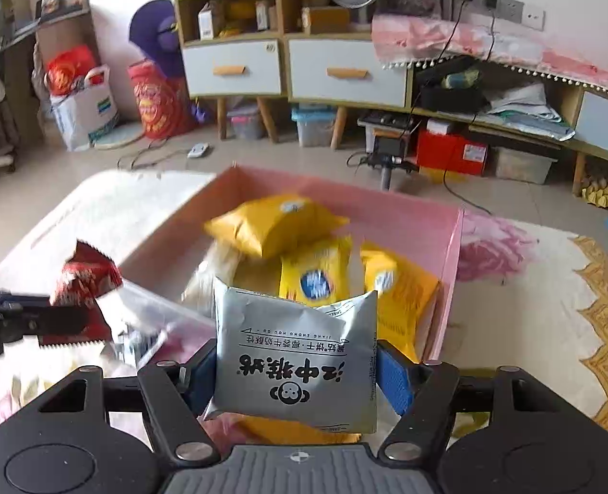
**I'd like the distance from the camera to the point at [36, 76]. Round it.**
125cm

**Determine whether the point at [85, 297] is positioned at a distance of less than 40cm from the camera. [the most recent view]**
Yes

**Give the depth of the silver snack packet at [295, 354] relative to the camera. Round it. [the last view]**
12cm

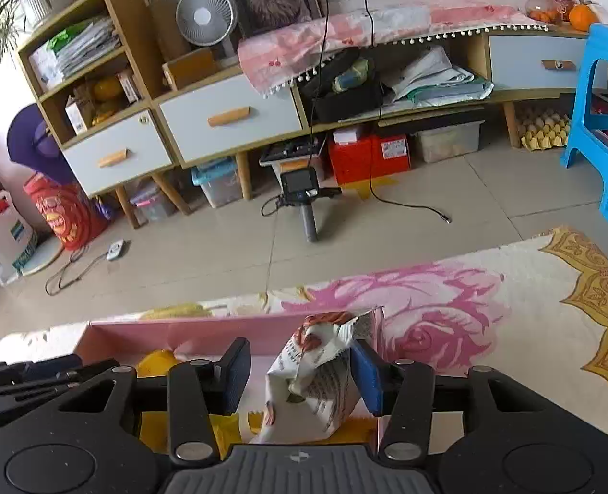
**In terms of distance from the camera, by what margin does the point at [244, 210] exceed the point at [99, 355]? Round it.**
80cm

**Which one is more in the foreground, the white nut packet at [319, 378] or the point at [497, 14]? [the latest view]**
The white nut packet at [319, 378]

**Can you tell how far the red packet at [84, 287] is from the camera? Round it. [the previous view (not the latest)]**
18cm

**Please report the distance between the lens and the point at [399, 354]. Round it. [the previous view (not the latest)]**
11cm

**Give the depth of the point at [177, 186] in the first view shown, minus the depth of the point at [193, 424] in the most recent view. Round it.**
39cm

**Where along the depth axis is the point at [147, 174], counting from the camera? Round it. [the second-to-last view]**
48cm

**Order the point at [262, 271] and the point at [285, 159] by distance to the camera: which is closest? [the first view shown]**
The point at [262, 271]

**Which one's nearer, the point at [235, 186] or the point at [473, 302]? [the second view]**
The point at [473, 302]

